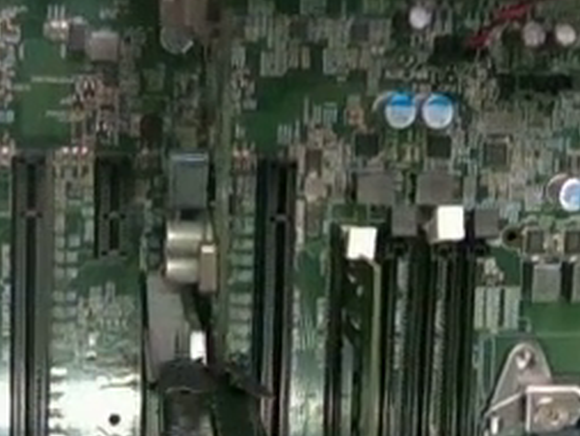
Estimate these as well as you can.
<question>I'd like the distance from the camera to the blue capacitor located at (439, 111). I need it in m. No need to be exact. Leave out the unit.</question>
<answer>0.22</answer>
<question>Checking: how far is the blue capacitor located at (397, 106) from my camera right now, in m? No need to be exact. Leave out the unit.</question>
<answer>0.22</answer>
